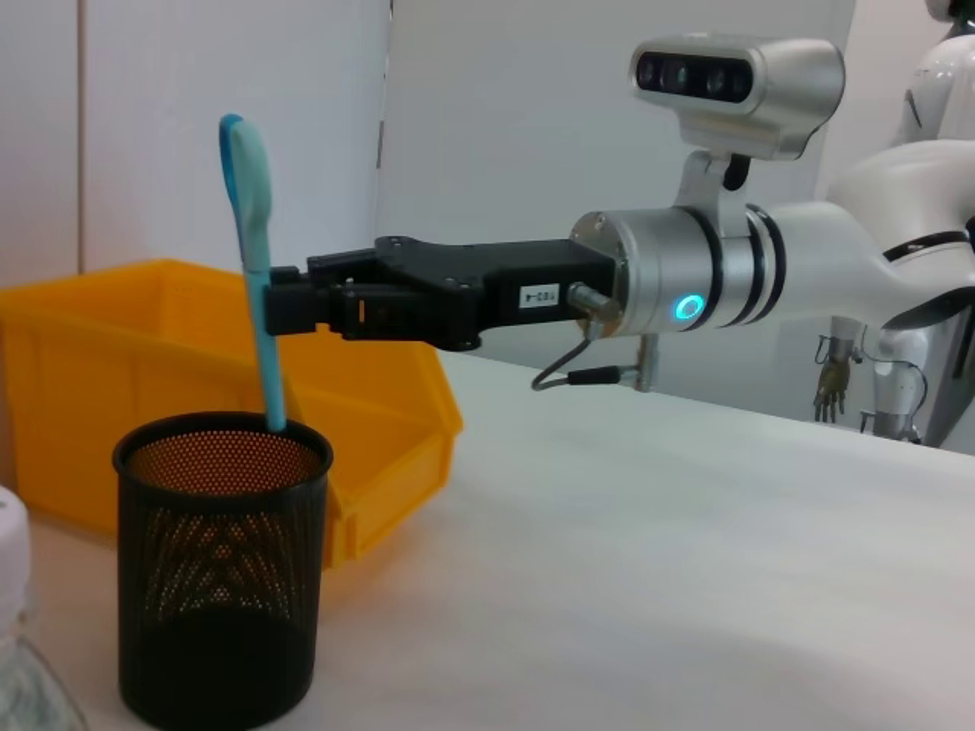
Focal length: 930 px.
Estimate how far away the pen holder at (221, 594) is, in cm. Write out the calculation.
Actual size: about 7.6 cm
Edge pixels: (118, 571), (322, 571)
Size in the image = 322 - 118 = 204 px
Distance from the camera = focal length * actual size / size in the image = 930 * 7.6 / 204 = 34.6 cm
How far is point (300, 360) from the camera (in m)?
0.554
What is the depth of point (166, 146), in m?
0.582
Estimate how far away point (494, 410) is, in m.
0.737
